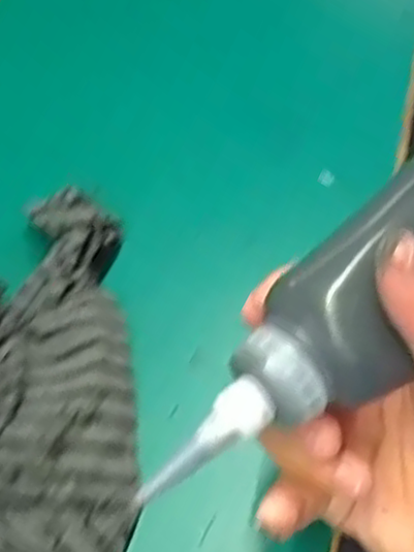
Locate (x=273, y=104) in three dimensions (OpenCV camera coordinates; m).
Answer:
(0.096, -0.249, 1.042)

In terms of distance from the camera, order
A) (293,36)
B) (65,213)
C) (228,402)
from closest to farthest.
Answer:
(228,402), (65,213), (293,36)

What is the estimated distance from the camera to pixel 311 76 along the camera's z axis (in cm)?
99.2

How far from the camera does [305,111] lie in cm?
103.9

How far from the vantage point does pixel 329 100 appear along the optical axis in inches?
39.87

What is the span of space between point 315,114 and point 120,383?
2.598 ft

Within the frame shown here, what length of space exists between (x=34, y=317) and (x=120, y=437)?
2.61 inches

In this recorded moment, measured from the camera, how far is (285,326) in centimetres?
21.5

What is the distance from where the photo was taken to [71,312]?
33.6 cm

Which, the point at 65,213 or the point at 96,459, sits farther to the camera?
the point at 65,213

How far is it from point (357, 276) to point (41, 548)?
0.538 ft

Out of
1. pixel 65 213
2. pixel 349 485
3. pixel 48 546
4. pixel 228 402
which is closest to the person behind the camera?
pixel 228 402

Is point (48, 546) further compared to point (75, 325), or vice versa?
point (75, 325)

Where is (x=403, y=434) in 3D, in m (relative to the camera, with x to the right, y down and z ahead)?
(0.068, 0.055, 0.258)

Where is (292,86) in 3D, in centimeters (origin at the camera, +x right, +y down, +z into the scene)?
(12.2, -27.0, 101.5)

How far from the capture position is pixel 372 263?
20.7cm

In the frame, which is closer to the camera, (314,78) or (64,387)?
(64,387)

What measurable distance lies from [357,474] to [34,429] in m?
0.134

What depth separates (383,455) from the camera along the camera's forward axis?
26.6cm

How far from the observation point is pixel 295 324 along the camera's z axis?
216mm

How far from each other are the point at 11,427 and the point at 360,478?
143 mm

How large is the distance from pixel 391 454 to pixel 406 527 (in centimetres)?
2.4

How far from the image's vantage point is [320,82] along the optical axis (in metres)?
0.994
